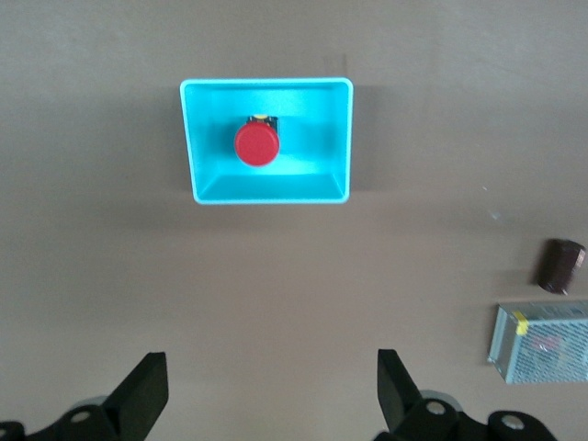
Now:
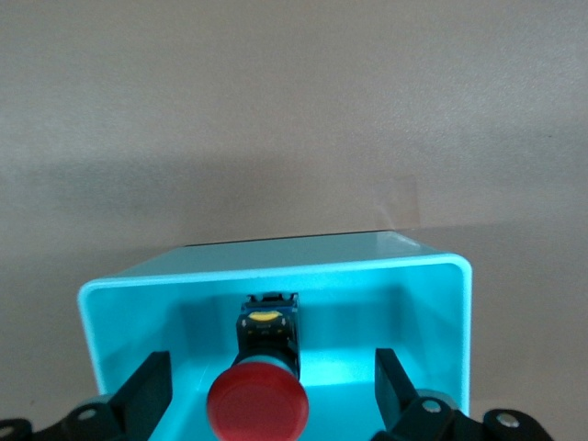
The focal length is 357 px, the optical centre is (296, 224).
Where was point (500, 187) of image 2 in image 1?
[391, 64]
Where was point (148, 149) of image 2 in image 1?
[201, 26]
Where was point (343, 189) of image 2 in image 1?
[306, 59]
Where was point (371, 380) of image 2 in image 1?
[314, 172]
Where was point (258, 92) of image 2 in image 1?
out of view
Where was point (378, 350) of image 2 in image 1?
on the gripper
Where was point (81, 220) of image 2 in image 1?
[161, 67]
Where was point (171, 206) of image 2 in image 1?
[212, 62]
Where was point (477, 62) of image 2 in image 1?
out of view
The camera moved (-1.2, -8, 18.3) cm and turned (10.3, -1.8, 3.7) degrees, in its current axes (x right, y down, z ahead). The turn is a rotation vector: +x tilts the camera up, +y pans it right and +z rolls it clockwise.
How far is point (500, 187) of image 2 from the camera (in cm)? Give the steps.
Same point in image 1: (391, 64)
Lens distortion: small
Corrected for the turn = (391, 64) rotated by (-10.3, 1.8, -3.7) degrees = (389, 129)
Shift in x = 389 - 500 = -111 px
Pixels from centre = 389 - 296 = 93 px
Depth = (focal length · move right - pixels from centre · move ahead) / shift = (357 · (-1.2) - 93 · 18.3) / (-111) = (-428.4 - 1701.9) / (-111) = -2130.3 / (-111) = 19.2 cm
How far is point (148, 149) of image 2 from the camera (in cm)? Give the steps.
Same point in image 1: (201, 26)
Lens distortion: small
Corrected for the turn = (201, 26) rotated by (-10.3, 1.8, -3.7) degrees = (210, 110)
Shift in x = 210 - 148 = 62 px
Pixels from centre = 210 - 296 = -86 px
Depth = (focal length · move right - pixels from centre · move ahead) / shift = (357 · (-1.2) - (-86) · 18.3) / 62 = (-428.4 - (-1573.8)) / 62 = 1145.4 / 62 = 18.5 cm
